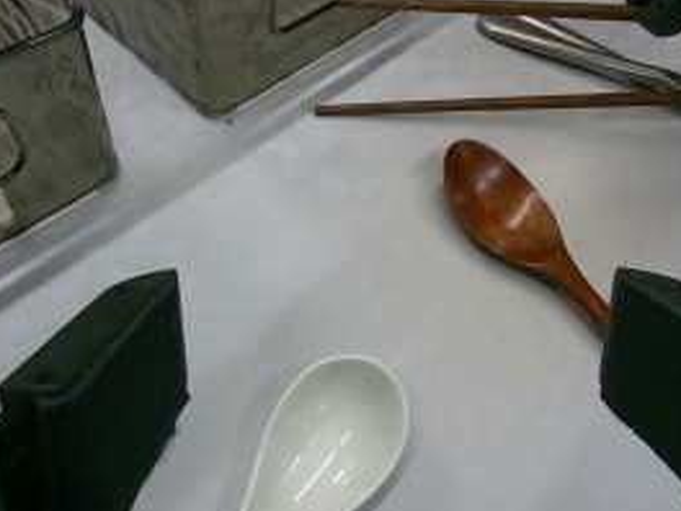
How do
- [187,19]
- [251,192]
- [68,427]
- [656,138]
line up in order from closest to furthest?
[68,427]
[187,19]
[251,192]
[656,138]

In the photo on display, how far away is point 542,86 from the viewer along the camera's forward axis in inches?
11.89

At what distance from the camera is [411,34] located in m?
0.308

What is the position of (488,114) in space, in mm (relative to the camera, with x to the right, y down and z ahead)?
(76, -72, 285)

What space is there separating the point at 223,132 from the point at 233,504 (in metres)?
0.156

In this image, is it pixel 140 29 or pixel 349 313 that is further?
pixel 140 29

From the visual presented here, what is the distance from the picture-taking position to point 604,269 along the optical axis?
0.806 ft

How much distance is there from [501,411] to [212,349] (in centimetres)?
10.9

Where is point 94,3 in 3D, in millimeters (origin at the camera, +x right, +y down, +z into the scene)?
(-117, -119, 267)

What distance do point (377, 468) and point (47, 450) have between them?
0.132 meters

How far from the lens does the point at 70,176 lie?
212mm

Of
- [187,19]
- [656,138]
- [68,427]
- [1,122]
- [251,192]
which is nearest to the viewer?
[68,427]

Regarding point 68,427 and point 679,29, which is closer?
point 68,427

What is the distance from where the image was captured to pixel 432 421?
201 mm

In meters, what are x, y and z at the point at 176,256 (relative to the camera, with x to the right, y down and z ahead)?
(-0.064, 0.001, 0.221)

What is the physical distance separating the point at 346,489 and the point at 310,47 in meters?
0.200

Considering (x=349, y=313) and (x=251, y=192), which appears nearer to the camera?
(x=349, y=313)

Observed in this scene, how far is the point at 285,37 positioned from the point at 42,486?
0.737ft

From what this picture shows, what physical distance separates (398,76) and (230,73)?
9.2cm

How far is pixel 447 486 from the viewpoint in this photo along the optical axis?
191 mm

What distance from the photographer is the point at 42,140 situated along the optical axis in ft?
0.628

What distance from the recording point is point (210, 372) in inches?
7.86

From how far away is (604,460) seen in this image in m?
0.202
